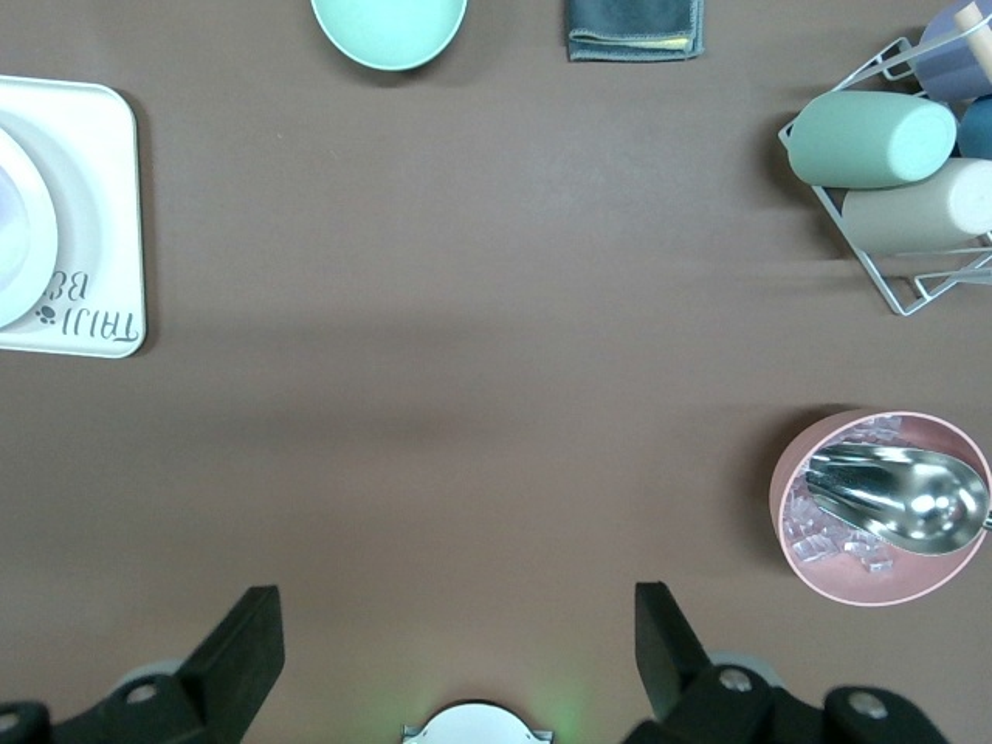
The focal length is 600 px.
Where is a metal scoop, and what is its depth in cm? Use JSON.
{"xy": [921, 499], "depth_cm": 55.4}
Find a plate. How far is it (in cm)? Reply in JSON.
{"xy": [388, 34], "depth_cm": 55.1}
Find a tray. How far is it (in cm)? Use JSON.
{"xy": [78, 130], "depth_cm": 57.7}
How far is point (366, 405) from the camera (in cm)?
63.8
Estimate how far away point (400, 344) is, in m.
0.622
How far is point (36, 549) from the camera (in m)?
0.684
